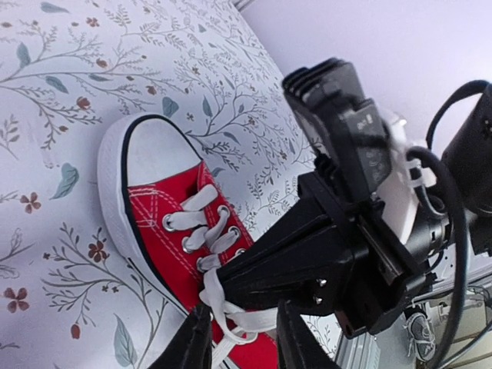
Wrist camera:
### From fingertips to the shoe at (177, 230), what's the distance (centimetres)? Round it. Reply in plain English.
Distance is 6 cm.

